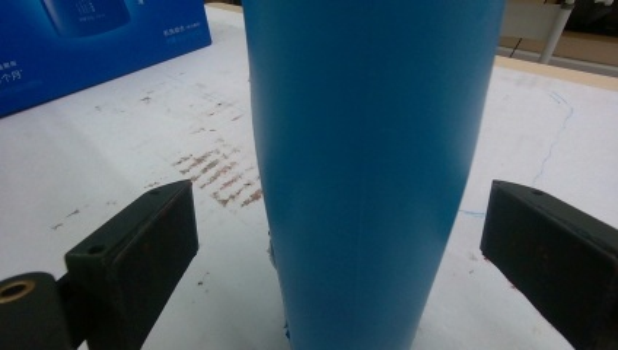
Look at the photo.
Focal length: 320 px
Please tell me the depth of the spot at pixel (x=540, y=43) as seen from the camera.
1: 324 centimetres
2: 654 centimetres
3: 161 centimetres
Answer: 3
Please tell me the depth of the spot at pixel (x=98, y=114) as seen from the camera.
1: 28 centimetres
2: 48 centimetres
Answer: 1
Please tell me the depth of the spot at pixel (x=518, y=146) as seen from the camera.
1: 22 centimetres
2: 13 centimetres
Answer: 1
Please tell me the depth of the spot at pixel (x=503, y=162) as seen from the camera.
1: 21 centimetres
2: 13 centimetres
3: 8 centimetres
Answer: 1
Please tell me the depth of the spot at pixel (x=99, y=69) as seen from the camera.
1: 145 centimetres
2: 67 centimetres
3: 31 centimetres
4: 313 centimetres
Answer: 3
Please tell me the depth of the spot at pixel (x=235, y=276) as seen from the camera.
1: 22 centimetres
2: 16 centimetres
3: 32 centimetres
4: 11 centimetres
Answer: 2
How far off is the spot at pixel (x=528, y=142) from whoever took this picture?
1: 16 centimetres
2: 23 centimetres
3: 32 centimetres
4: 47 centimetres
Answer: 2
